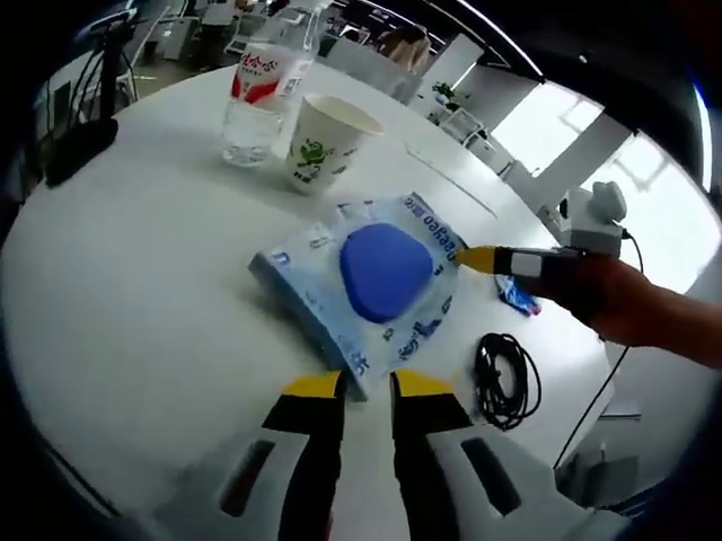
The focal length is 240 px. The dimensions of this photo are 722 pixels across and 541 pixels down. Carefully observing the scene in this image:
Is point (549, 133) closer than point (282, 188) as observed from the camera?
No

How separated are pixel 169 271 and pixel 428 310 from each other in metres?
0.194

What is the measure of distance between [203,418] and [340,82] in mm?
809

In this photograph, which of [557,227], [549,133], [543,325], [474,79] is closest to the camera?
[543,325]

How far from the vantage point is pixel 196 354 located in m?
0.096

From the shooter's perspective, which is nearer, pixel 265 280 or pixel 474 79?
pixel 265 280

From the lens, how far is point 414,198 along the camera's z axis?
26.4 cm

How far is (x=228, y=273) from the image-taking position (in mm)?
131

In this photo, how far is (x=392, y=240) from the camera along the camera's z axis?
20.9 cm

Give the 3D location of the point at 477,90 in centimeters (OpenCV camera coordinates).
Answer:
(249.5, -406.5, 386.3)

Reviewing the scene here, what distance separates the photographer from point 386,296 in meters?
0.171

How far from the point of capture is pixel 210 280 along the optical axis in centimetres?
12.2

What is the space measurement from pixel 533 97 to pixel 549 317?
4.682 metres

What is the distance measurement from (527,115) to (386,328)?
4.637 meters

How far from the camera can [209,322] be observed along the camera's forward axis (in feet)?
0.359

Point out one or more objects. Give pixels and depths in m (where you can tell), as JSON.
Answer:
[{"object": "table", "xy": [124, 259]}, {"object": "wipes pack", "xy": [363, 284], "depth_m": 0.165}]

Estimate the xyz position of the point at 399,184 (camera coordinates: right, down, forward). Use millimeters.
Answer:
(44, -118, 314)

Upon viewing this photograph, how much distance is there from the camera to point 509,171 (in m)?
1.270
